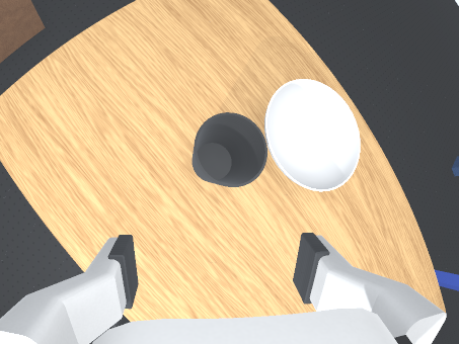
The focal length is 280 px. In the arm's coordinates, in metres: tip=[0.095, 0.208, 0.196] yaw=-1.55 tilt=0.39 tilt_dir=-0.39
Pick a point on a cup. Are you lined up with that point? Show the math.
Cup: at (229, 151)
Going straight down, the gripper lands at: (166, 221)
Error right in the image ~ 0.090 m
Error up in the image ~ 0.100 m
Image right, in the arm's axes = (cos(yaw), sin(yaw)) = (cos(-1.55), sin(-1.55)) = (0.021, -1.000)
Image up, in the arm's axes = (-sin(yaw), cos(yaw)) = (1.000, 0.021)
Move = error right * image right + error up * image up = 0.090 * (0.021, -1.000) + 0.100 * (1.000, 0.021) = (0.102, -0.088) m
Target = tip + move = (0.095, 0.208) + (0.102, -0.088) = (0.197, 0.120) m
Length of the move = sqrt(0.102**2 + (-0.088)**2) = 0.135 m
Lined up (within 0.02 m)? 0.135 >= 0.02, so no
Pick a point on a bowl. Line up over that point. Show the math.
Bowl: at (312, 135)
Going straight down, the gripper lands at: (166, 221)
Error right in the image ~ 0.239 m
Error up in the image ~ 0.138 m
Image right, in the arm's axes = (cos(yaw), sin(yaw)) = (cos(-1.55), sin(-1.55)) = (0.021, -1.000)
Image up, in the arm's axes = (-sin(yaw), cos(yaw)) = (1.000, 0.021)
Move = error right * image right + error up * image up = 0.239 * (0.021, -1.000) + 0.138 * (1.000, 0.021) = (0.143, -0.236) m
Target = tip + move = (0.095, 0.208) + (0.143, -0.236) = (0.238, -0.028) m
Length of the move = sqrt(0.143**2 + (-0.236)**2) = 0.276 m
Lined up before moving (within 0.02 m)? 0.276 >= 0.02, so no
